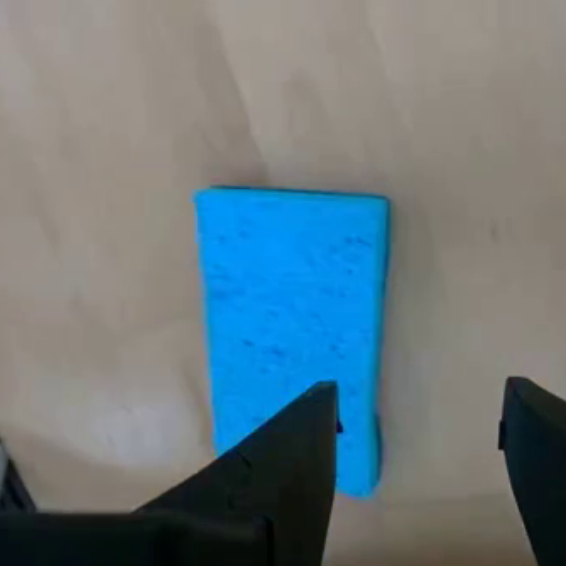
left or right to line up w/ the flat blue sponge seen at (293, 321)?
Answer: Left.
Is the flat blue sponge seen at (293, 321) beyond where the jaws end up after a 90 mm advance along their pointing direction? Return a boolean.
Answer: False
